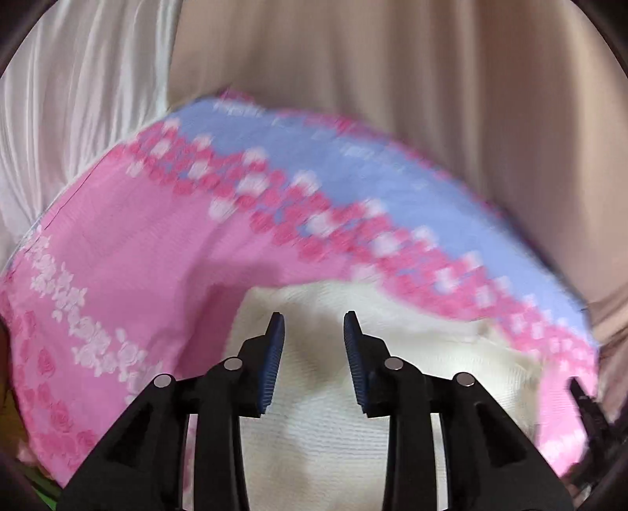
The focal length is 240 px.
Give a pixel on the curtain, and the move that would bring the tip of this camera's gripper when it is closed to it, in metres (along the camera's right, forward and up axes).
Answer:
(392, 79), offset (0.139, 0.195, 0.344)

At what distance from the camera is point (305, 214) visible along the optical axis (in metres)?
0.288

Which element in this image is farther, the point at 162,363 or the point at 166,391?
the point at 162,363

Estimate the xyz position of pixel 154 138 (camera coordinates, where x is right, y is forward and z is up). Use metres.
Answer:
(-0.267, 0.303, 0.195)

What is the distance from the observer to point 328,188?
1.042ft

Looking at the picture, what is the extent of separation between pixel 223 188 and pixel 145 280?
0.479 feet

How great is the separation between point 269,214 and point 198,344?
0.163 m

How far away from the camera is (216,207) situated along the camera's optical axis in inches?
10.33

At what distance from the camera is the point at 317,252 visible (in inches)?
10.47

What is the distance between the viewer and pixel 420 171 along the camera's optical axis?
412 mm

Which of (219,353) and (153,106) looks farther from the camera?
(153,106)

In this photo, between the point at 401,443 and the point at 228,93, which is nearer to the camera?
the point at 401,443

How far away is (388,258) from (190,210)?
0.244 meters

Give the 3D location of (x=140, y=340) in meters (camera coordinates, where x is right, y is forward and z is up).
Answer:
(-0.162, 0.173, -0.079)

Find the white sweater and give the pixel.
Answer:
[314, 413]

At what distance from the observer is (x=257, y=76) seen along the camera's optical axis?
37.6 centimetres

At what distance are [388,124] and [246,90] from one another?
0.997 ft

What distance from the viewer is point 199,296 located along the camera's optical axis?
209 mm

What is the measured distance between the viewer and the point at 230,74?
1.223 ft
